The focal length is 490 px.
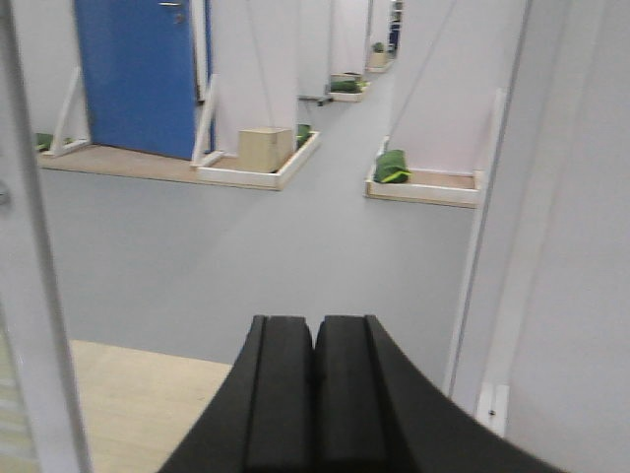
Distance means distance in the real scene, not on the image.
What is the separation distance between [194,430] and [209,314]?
67.47 inches

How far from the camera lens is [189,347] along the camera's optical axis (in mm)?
1554

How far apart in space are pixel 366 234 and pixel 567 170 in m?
1.926

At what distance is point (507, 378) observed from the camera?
0.570 m

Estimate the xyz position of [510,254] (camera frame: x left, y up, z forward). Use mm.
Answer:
(-199, -37, 506)

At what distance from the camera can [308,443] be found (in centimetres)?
7.4

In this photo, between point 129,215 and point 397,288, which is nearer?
point 397,288

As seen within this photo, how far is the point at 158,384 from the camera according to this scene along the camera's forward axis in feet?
4.496

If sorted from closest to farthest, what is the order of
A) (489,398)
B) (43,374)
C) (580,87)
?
(580,87) → (489,398) → (43,374)

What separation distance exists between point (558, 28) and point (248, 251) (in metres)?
1.860

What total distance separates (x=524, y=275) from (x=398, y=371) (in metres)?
0.474

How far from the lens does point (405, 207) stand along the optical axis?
8.963 feet

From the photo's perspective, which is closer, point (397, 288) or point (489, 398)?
point (489, 398)

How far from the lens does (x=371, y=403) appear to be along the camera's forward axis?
84mm

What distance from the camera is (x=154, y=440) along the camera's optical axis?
47.15 inches

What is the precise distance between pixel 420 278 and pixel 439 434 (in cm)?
199.1

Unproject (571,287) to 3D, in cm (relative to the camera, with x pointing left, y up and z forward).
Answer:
(-26.5, -7.2, 51.4)

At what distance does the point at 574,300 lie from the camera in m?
0.519

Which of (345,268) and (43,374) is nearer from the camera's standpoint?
(43,374)

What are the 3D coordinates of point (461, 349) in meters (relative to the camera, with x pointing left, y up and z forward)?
(-0.164, -0.150, 0.560)

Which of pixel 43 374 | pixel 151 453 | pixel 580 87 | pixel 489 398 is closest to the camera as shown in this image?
pixel 580 87

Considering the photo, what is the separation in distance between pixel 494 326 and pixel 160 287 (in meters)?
1.578

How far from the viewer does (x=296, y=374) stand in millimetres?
90
